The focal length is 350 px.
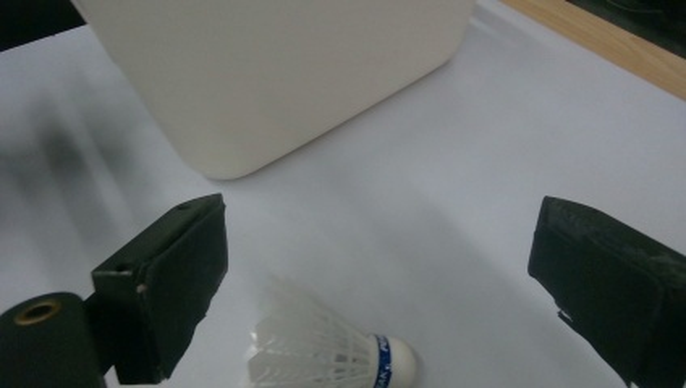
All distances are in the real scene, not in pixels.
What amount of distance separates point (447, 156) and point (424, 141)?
20 mm

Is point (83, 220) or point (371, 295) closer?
point (371, 295)

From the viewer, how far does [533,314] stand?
19.5 cm

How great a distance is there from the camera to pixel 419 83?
291mm

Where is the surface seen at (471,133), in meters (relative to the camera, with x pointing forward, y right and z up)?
(0.263, 0.097, 0.045)

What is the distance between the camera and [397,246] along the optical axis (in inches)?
8.44

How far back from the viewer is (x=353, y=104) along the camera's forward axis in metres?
0.244

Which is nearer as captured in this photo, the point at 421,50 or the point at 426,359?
the point at 426,359

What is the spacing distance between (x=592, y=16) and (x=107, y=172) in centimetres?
49.2

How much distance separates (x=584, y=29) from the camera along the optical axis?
37.1 cm

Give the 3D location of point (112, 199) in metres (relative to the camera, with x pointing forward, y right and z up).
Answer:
(0.228, -0.150, -0.004)

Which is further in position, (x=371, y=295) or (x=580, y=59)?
(x=580, y=59)

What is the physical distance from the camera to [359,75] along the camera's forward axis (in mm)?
223

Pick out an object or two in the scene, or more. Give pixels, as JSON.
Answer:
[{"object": "shuttlecock", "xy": [330, 351]}]

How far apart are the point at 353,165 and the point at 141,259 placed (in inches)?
7.58

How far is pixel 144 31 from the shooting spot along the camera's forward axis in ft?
0.429

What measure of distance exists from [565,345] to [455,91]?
195mm

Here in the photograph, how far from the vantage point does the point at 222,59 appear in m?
0.154
